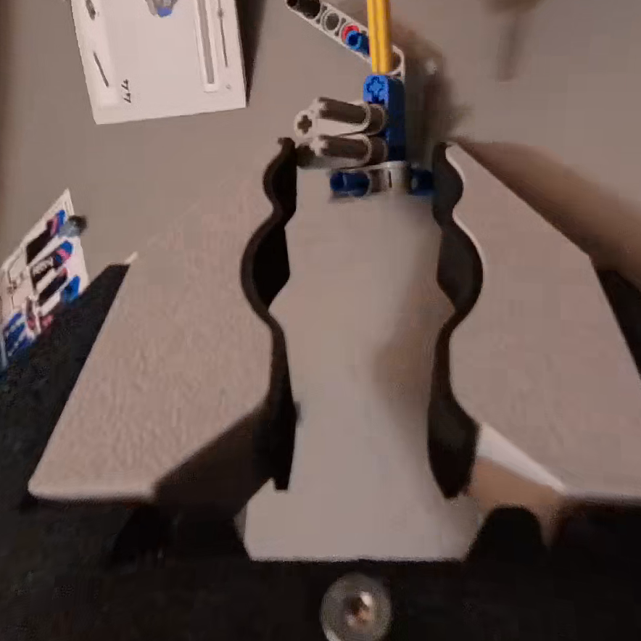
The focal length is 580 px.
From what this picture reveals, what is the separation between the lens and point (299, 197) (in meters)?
0.181

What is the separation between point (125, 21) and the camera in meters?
0.225

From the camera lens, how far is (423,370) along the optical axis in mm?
153

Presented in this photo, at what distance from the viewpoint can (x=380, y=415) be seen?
16.2cm

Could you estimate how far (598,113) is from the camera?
121mm

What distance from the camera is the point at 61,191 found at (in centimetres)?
28.2

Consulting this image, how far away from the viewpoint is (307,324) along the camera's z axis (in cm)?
17.9

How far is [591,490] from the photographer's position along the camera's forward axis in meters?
0.066
